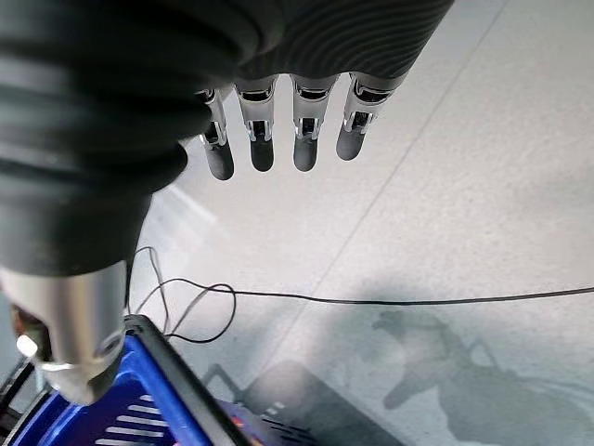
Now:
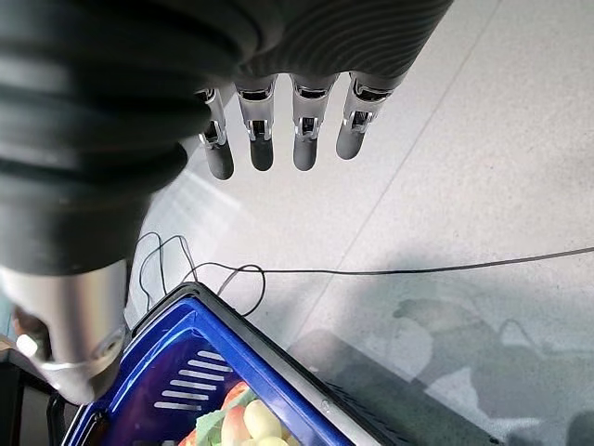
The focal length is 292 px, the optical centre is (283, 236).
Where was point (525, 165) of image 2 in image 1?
[504, 201]
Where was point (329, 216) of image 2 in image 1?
[307, 238]
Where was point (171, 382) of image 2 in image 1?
[106, 432]
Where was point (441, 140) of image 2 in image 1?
[421, 169]
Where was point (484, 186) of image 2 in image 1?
[462, 219]
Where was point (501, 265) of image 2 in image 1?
[478, 303]
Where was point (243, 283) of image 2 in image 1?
[213, 304]
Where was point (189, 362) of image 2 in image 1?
[129, 411]
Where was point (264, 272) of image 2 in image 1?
[235, 293]
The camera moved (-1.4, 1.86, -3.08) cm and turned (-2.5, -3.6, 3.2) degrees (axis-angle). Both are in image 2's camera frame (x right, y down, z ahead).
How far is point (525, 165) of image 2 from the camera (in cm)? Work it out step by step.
Same point in image 1: (504, 201)
Lens distortion: small
Without the rotation = (504, 201) rotated by (2.5, 3.6, -3.2) degrees = (533, 172)
Parallax in x = 533 − 525 = 8 px, too small to triangulate
Estimated depth ≈ 50.0 cm
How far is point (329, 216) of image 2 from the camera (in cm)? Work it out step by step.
Same point in image 1: (307, 238)
Lens distortion: small
Without the rotation = (307, 238) rotated by (2.5, 3.6, -3.2) degrees = (325, 223)
Parallax in y = 223 − 216 = 7 px, too small to triangulate
Estimated depth ≈ 68.5 cm
